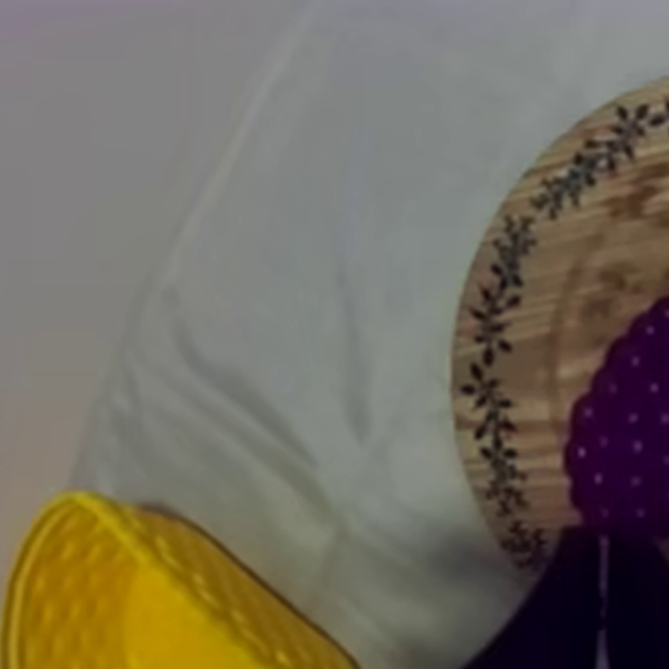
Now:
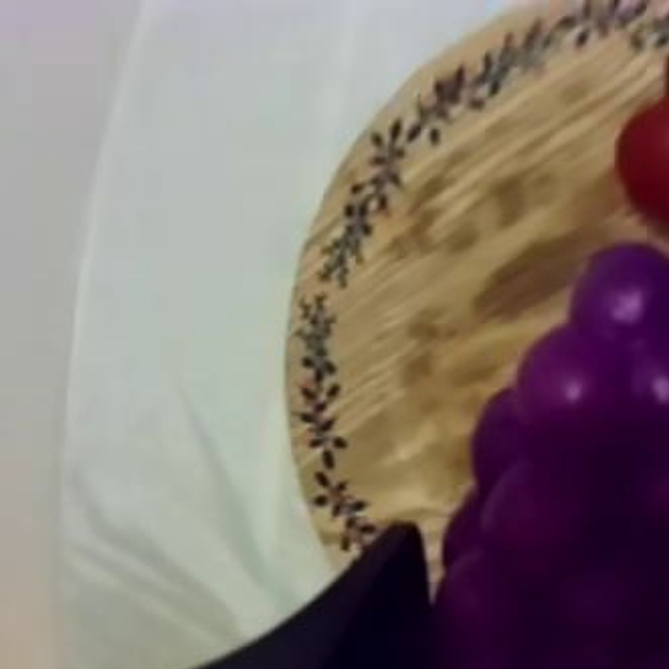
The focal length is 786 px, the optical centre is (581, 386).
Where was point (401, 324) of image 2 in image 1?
[595, 267]
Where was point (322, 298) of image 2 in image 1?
[528, 221]
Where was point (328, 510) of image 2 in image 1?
[472, 400]
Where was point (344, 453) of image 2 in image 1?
[506, 356]
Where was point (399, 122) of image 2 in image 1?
[645, 107]
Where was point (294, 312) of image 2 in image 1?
[496, 223]
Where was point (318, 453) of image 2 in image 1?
[480, 348]
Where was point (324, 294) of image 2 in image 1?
[531, 218]
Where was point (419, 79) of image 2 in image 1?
out of view
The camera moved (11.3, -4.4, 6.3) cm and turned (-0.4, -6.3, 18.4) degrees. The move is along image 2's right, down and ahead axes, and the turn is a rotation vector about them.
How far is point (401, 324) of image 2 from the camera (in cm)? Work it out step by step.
Same point in image 1: (595, 267)
Lens distortion: small
With the camera's turn undone = (595, 267) rotated by (0.4, 6.3, -18.4) degrees = (641, 249)
Shift in x = 641 − 401 = 240 px
Pixels from centre = 641 − 581 = 60 px
Depth = (focal length × move right − pixels from centre × move ahead) / shift = (786 × 11.3 − 60 × 6.3) / 240 = (8881.8 − 378) / 240 = 8503.8 / 240 = 35.4 cm
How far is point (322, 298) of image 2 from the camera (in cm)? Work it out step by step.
Same point in image 1: (528, 221)
Lens distortion: too large to triangulate
Estimated depth ≈ 35.5 cm
